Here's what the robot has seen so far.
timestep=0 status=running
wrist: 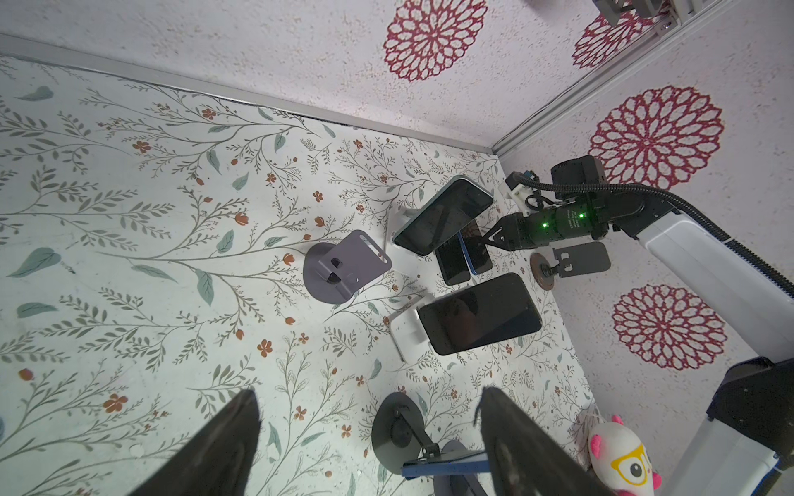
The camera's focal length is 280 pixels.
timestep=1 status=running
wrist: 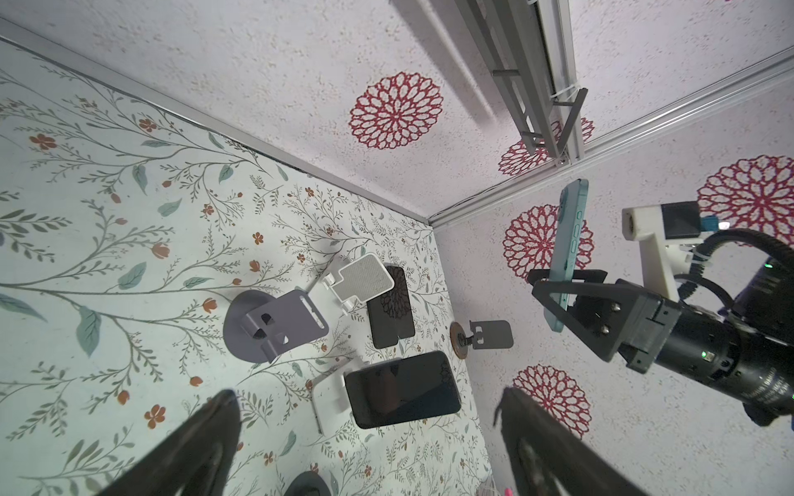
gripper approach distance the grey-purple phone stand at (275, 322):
18 cm.
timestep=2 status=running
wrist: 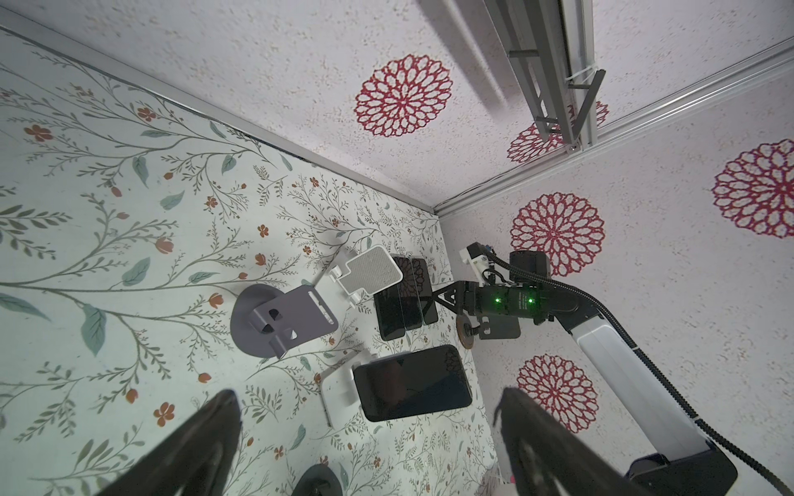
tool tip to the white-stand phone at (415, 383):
29 cm.
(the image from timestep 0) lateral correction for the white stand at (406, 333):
Right.
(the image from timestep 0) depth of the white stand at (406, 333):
42 cm.
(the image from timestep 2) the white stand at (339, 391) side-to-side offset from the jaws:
Left 4 cm.
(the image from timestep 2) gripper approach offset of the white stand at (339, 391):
20 cm.
